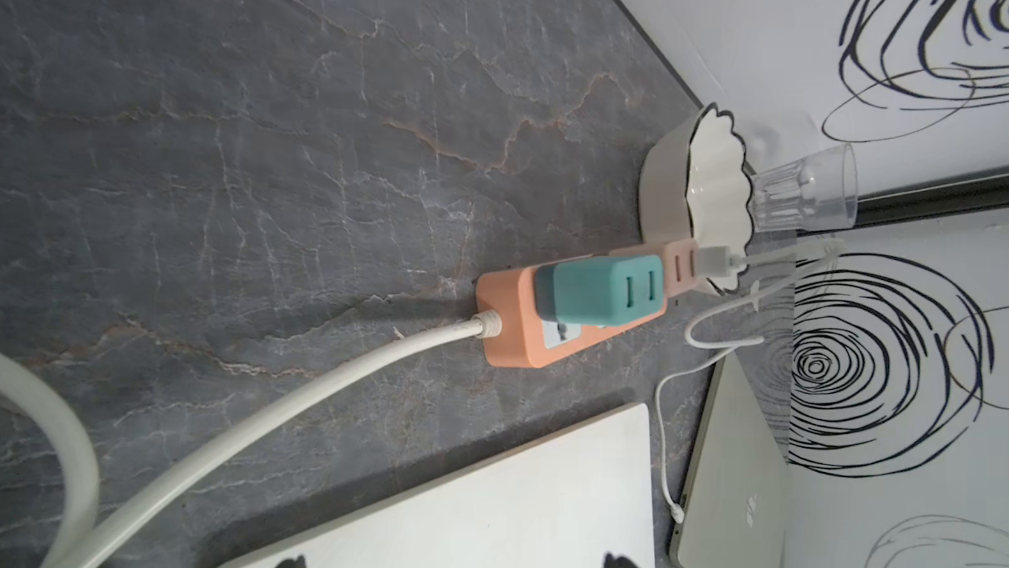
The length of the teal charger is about 5.8 cm.
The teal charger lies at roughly 18.3 cm from the camera.
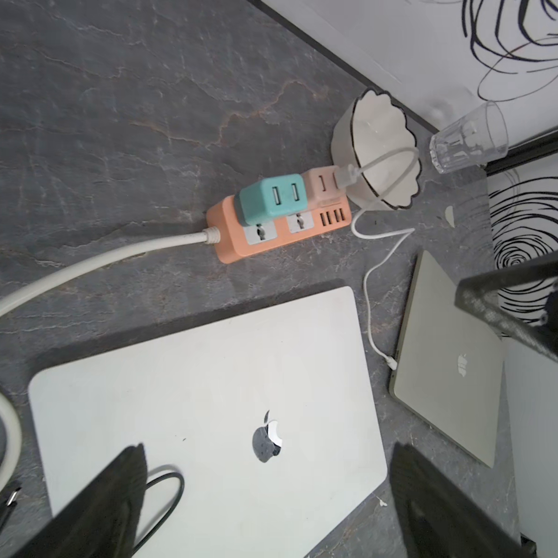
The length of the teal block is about 5.1 cm.
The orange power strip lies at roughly 26.0 cm from the camera.
